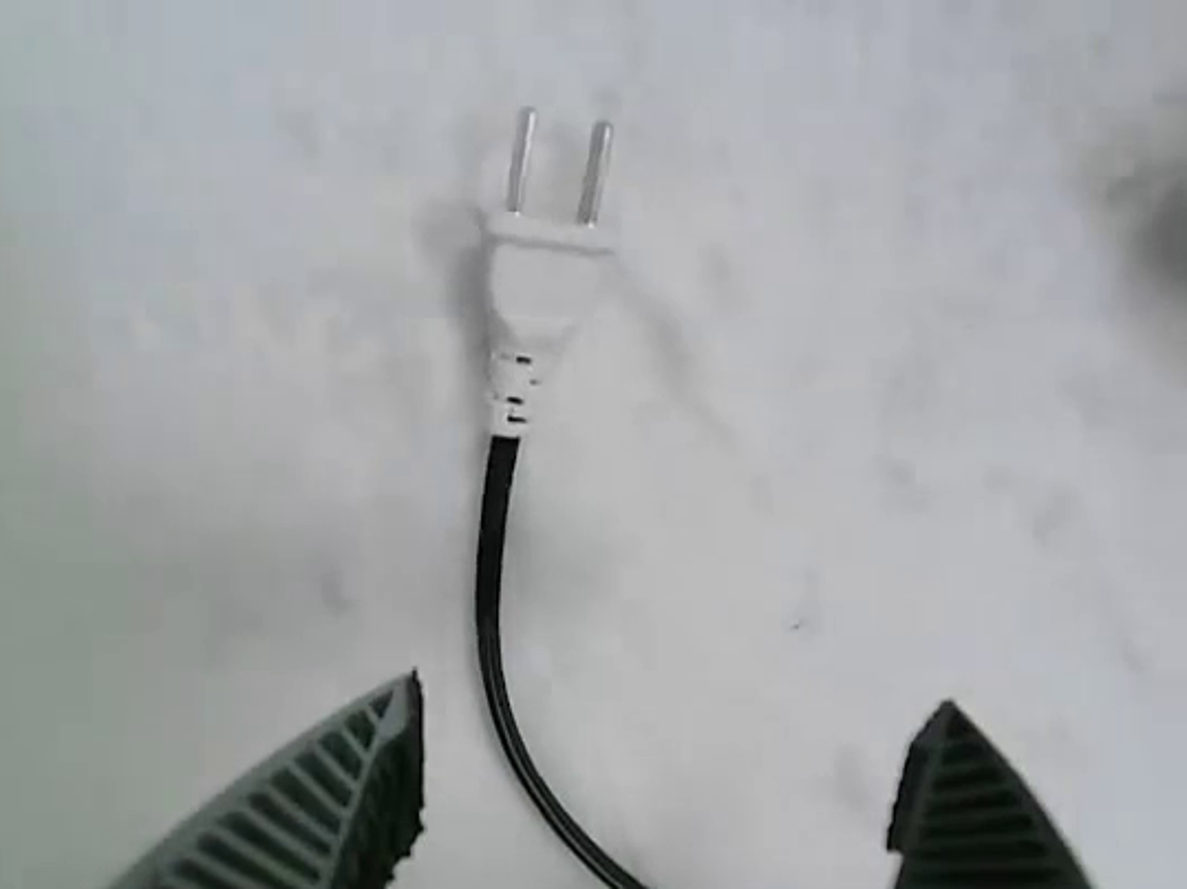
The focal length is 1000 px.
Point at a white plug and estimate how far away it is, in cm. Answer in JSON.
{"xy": [548, 265], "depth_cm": 16.0}
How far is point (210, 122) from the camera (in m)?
0.162
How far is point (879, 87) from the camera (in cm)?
14.3
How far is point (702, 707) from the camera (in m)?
0.178
